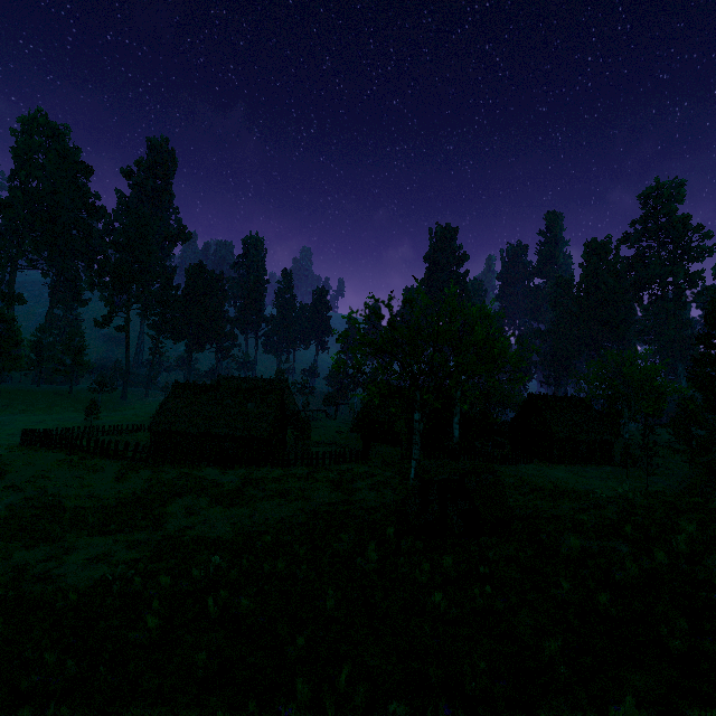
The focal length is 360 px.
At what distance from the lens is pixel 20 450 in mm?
23953

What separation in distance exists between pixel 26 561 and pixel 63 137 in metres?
96.3

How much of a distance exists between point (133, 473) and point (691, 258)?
338 feet

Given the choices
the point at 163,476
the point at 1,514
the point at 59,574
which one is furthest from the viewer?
the point at 163,476

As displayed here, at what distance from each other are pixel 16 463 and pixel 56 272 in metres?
69.0

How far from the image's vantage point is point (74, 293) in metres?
75.0

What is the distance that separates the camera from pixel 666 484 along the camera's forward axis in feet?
113

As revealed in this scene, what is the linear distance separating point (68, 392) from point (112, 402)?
22.5 ft

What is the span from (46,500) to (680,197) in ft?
367

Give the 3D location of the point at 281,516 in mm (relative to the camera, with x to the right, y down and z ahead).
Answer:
(-3746, 7738, 17500)

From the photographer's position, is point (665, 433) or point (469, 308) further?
point (665, 433)

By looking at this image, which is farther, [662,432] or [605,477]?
[662,432]

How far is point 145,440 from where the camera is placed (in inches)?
1677

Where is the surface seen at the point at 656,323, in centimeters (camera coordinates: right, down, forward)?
(6486, -742, 7788)

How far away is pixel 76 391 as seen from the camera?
64750 millimetres

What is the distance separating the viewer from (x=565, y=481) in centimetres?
3347

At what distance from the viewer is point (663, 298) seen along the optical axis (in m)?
77.4

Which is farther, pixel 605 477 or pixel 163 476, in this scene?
pixel 605 477

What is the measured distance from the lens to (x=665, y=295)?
7731 centimetres

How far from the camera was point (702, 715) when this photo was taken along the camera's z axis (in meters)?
3.57

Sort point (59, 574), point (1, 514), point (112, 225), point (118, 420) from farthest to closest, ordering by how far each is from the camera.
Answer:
point (112, 225) → point (118, 420) → point (1, 514) → point (59, 574)

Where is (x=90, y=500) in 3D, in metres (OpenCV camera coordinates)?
(-14.10, 7.51, 18.84)

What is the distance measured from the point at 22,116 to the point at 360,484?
9718cm
